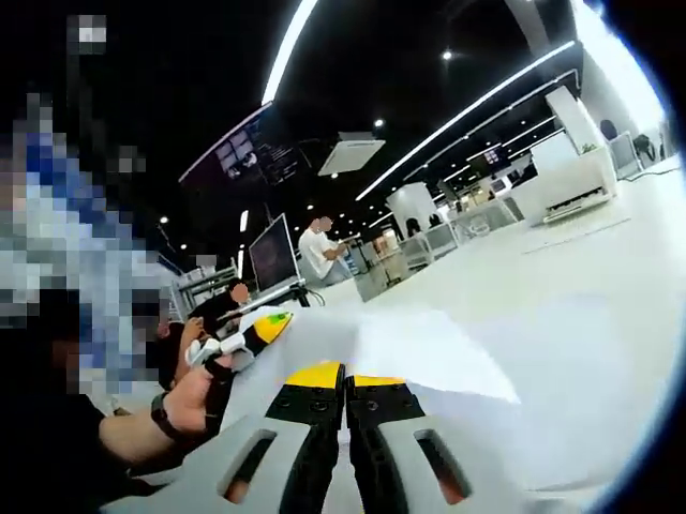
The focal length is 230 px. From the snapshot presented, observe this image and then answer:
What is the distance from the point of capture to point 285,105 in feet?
6.920

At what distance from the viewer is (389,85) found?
2231 mm

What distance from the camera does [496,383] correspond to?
0.123 meters

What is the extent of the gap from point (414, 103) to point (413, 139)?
1.179 m

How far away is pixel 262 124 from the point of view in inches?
28.53

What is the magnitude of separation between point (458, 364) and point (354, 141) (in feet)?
10.830

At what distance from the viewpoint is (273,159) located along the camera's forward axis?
2.513ft

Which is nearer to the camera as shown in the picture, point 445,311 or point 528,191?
point 445,311

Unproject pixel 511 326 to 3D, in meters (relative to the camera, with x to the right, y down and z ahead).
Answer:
(0.179, 0.070, 0.184)

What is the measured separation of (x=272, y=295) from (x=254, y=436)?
2.059ft

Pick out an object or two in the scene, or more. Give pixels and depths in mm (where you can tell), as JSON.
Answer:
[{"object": "white paper", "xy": [429, 348]}, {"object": "standing person", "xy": [321, 251], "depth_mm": 2377}]

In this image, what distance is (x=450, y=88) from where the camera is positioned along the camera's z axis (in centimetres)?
243.9

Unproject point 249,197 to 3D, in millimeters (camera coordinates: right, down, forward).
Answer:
(-375, -252, 821)

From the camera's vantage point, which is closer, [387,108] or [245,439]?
[245,439]

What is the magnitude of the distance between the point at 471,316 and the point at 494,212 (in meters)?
0.920

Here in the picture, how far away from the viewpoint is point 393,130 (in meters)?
3.378

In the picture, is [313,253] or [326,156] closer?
[313,253]

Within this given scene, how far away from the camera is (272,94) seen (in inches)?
61.09
